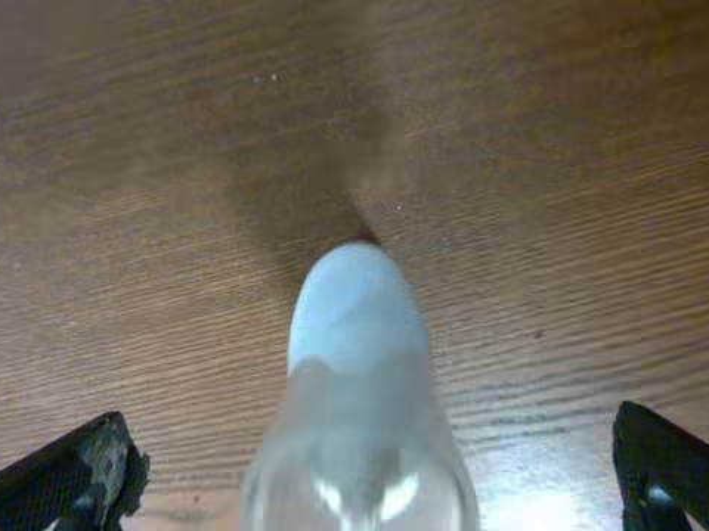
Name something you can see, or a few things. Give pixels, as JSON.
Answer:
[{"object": "white bottle", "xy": [358, 385]}]

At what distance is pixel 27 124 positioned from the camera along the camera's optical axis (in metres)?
0.196

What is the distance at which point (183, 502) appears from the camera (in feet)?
0.669

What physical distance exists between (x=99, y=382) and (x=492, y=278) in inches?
6.70

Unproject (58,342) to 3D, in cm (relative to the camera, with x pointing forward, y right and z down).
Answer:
(20.1, -12.5, 3.3)

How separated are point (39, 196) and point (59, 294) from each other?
0.041 metres

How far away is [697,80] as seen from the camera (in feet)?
0.622

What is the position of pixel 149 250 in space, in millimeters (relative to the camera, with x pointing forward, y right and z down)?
(198, -85, -6)

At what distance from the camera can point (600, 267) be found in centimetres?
19.5

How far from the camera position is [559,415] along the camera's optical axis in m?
0.199

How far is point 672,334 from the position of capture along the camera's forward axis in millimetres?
196

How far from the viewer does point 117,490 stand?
9.0 cm

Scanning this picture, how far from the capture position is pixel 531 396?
198 mm

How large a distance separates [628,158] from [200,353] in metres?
0.192

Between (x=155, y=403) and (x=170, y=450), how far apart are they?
0.021m
